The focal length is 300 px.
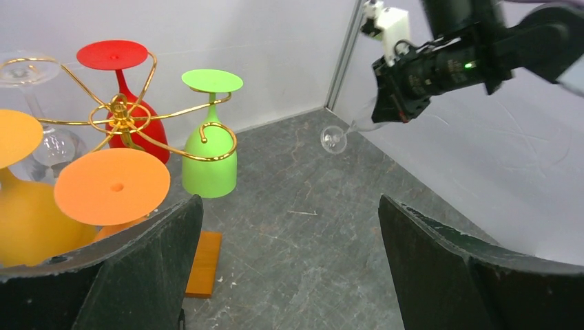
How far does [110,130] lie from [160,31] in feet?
1.160

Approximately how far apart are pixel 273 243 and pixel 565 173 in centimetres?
62.7

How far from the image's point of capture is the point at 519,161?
26.57 inches

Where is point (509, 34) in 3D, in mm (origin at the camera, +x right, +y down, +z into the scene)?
(216, -134, 298)

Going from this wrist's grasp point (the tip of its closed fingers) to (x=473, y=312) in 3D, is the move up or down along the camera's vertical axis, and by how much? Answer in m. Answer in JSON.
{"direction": "down", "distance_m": 0.017}

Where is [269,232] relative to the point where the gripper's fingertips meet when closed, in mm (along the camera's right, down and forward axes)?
(-55, 119, 472)

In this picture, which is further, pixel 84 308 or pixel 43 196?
pixel 43 196

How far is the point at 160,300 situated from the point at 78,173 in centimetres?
17.3

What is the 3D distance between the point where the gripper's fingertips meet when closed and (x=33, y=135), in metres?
0.231

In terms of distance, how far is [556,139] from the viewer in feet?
2.003

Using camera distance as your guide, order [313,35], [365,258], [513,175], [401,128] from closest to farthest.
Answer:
[365,258] < [513,175] < [313,35] < [401,128]

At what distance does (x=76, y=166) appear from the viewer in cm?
22.4

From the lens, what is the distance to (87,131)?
0.584 metres

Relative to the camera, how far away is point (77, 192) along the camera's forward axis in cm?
21.1

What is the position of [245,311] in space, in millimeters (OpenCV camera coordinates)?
(-86, 245, 498)

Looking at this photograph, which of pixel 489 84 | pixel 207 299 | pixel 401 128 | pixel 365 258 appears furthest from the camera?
pixel 401 128

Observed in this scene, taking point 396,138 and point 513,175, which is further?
point 396,138

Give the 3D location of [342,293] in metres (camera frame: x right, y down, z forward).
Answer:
(0.086, 0.239, 0.554)

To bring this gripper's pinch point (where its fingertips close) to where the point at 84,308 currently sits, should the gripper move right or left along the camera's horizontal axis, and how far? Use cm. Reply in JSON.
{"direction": "left", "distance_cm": 4.4}

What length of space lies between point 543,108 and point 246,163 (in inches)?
26.21

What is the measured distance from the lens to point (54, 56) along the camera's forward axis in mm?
494

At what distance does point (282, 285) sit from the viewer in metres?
0.543

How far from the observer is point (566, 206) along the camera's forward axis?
2.082 feet

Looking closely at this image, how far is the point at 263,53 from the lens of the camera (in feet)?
2.490

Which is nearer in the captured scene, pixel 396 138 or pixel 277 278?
pixel 277 278

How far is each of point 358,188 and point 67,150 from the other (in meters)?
0.607

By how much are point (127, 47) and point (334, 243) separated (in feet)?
1.651
